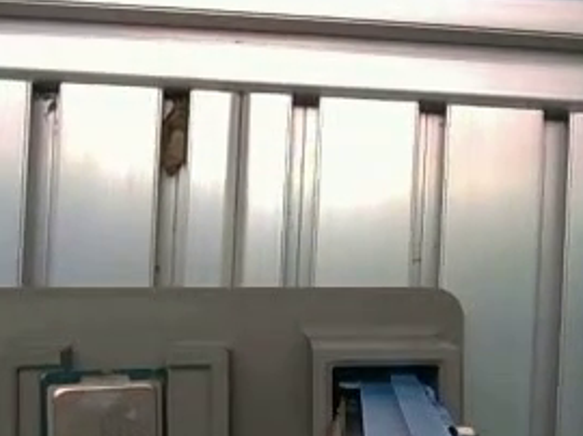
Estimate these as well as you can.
A straight line from the grey holder plate at x=249, y=324 to the processor chip at x=102, y=434 would be 5.3 centimetres long.
From the lens, the spot at pixel x=493, y=115 is about 27.1 centimetres away.
The 3D distance between the spot at pixel x=417, y=294 and the spot at pixel x=353, y=162 comes to 4.6 centimetres.
Measured in 3D, the distance from the spot at pixel x=303, y=63 to the spot at pixel x=521, y=11 is 7.1 centimetres.
In the real scene, the spot at pixel x=493, y=115 and the spot at pixel x=342, y=206 are separated by 5.7 centimetres, point to point.
The camera sees the grey holder plate at x=249, y=324 at a depth of 25.8 centimetres.
The processor chip at x=102, y=434 has a depth from the camera of 24.8 centimetres.
